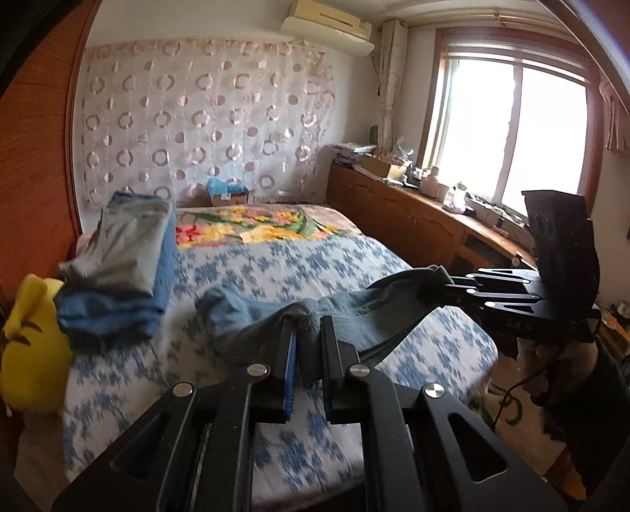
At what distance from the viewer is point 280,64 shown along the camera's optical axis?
4.877 feet

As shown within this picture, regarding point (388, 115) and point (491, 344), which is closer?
point (491, 344)

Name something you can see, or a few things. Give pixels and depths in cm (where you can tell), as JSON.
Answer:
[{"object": "pants", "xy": [378, 311]}, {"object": "bed", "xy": [315, 268], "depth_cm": 47.5}]

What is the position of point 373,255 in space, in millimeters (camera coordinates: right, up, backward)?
(154, 25, -565)

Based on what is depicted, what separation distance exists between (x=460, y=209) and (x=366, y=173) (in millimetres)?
835

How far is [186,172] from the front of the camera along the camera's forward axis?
167.6cm

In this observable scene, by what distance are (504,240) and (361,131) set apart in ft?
5.493

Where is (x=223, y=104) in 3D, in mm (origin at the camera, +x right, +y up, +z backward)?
(-660, 1252, -1515)

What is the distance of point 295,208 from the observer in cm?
152.9

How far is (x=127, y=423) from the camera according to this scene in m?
0.158

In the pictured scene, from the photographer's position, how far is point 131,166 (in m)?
1.424

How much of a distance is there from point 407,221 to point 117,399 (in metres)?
1.739

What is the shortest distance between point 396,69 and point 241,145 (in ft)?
5.097

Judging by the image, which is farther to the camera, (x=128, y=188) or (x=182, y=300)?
(x=128, y=188)

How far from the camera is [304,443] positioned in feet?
0.635

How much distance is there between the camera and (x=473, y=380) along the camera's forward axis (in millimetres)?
275

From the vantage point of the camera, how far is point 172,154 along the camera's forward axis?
1547 millimetres

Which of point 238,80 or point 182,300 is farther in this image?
point 238,80
